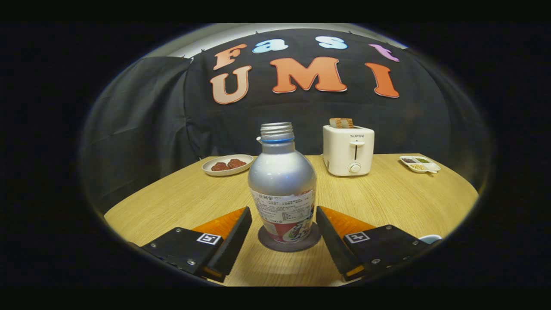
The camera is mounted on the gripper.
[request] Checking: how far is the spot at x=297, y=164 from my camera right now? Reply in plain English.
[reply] The spot at x=297, y=164 is at a depth of 5 inches.
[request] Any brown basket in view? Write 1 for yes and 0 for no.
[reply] 0
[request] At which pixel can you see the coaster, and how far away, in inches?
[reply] x=289, y=247, 6 inches
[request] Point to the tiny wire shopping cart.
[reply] I don't see a tiny wire shopping cart.
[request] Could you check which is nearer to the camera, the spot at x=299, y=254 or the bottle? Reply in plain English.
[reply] In the comparison between the spot at x=299, y=254 and the bottle, the closer to the camera is the bottle.
